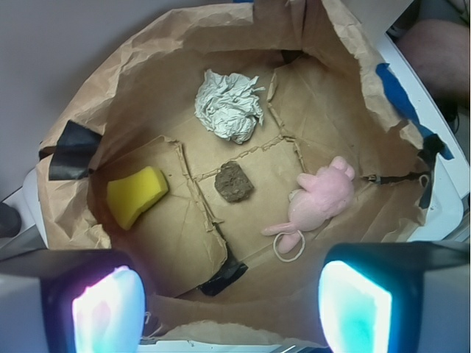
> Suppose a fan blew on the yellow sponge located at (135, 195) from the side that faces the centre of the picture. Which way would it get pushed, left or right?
Left.
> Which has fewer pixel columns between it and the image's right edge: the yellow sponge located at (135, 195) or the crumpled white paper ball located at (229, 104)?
The crumpled white paper ball.
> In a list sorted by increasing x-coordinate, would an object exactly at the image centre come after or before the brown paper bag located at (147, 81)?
After.
